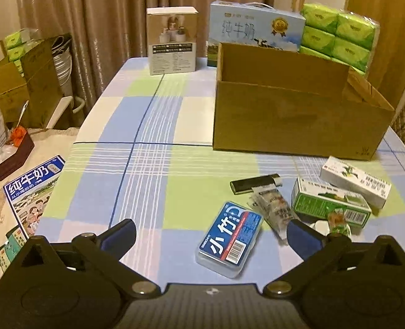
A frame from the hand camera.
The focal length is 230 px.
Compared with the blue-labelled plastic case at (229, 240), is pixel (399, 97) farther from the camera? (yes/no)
Yes.
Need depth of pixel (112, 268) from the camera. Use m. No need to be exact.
Roughly 0.07 meters.
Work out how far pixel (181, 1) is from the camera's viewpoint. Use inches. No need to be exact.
Roughly 46 inches.
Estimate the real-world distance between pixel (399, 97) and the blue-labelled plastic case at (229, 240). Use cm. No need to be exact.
Roughly 116 centimeters.
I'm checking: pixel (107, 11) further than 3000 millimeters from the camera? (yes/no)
No.
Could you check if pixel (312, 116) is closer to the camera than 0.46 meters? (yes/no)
Yes.
